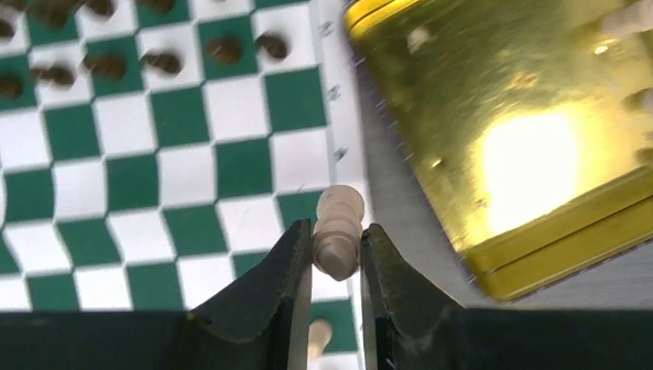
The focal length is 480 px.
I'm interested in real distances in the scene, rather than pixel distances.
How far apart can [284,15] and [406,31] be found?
2.87 inches

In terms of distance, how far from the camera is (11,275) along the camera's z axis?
0.333 meters

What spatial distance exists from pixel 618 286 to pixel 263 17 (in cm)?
26.9

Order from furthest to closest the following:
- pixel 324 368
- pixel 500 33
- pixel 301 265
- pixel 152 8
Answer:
pixel 324 368 > pixel 152 8 > pixel 500 33 > pixel 301 265

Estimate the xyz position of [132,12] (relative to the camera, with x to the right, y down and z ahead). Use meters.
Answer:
(-0.118, -0.106, 0.293)

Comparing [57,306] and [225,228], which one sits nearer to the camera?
[225,228]

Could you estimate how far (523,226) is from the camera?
0.927 feet

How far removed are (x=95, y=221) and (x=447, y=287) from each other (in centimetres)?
23.2

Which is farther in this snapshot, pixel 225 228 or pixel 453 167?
pixel 225 228

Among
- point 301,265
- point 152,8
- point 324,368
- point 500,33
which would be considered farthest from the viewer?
point 324,368

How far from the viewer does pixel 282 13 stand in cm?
28.2

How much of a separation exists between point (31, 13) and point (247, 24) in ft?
0.457

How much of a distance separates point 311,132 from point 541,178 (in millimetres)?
140

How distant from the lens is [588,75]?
0.263 metres

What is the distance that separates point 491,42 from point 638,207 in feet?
0.412

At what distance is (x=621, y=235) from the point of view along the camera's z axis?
0.806 feet

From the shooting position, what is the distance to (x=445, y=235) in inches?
11.31

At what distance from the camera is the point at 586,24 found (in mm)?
258

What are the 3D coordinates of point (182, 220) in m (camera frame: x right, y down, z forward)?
(-0.092, 0.023, 0.309)

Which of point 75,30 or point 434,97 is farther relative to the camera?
point 75,30

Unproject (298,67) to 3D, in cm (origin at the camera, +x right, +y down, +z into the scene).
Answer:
(-1.6, -7.0, 28.5)

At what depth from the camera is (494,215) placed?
0.930ft

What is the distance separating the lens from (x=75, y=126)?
0.310m
